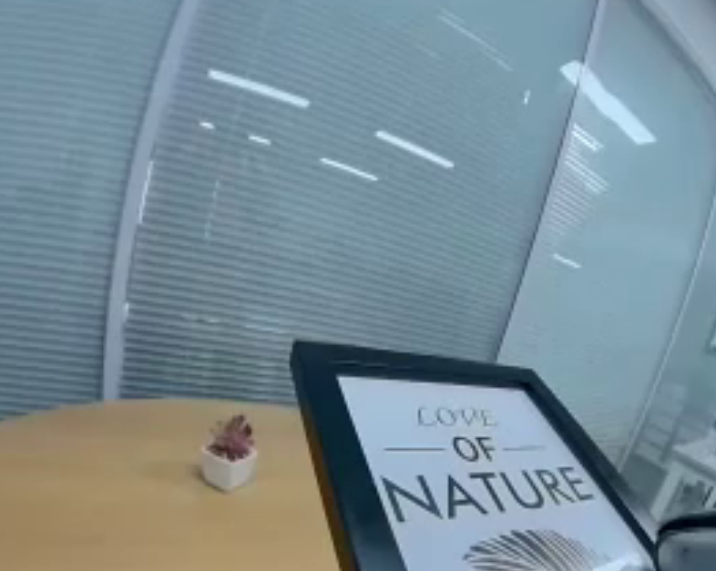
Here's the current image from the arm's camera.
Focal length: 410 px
what depth is the point at x=618, y=249 at
[m] Answer in JSON.
Answer: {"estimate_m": 1.472}
Taking 0.5 m as the threshold, is the point at x=422, y=326 beyond it from the camera? Answer in JSON.
Answer: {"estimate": true}
Can you tell how far the point at x=94, y=392 is from the camera in m? Answer in JSON.
Answer: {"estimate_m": 0.895}
How much distance separates the camera from the point at x=403, y=181 in m? Answer in JSON.
Answer: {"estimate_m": 1.125}
What's the depth of the point at x=266, y=157 in this frame in m? Answer in JSON.
Answer: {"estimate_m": 0.996}
